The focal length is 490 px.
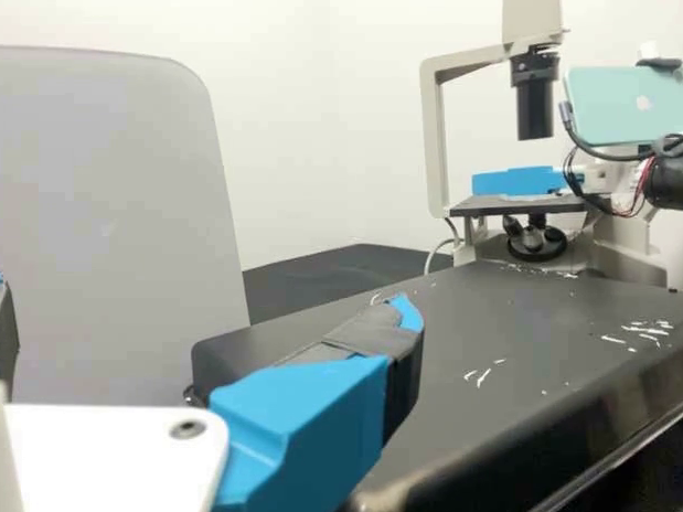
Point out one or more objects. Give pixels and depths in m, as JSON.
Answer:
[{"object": "scratched dark plate", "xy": [515, 354], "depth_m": 0.333}, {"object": "white box", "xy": [97, 210], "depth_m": 0.383}]

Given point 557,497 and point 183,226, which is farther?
point 183,226

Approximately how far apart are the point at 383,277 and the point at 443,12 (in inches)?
23.10

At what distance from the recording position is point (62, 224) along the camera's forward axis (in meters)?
0.37

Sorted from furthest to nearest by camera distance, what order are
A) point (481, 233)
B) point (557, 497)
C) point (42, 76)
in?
1. point (481, 233)
2. point (42, 76)
3. point (557, 497)

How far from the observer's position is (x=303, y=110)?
130.1 cm

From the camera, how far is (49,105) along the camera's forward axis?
14.24 inches

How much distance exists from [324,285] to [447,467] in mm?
782

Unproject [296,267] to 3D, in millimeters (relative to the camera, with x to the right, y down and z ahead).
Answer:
(-110, 28, 1196)

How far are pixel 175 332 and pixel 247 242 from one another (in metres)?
0.81

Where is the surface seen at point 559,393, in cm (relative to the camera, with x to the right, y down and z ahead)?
(12.1, 7.6, 27.9)

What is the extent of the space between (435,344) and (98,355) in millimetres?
258

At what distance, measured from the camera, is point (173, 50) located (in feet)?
3.54

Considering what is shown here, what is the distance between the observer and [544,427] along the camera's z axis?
0.26 m

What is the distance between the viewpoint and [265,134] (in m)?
1.23

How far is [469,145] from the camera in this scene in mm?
1097

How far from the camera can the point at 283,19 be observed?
124.0cm

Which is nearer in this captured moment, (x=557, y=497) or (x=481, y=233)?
(x=557, y=497)
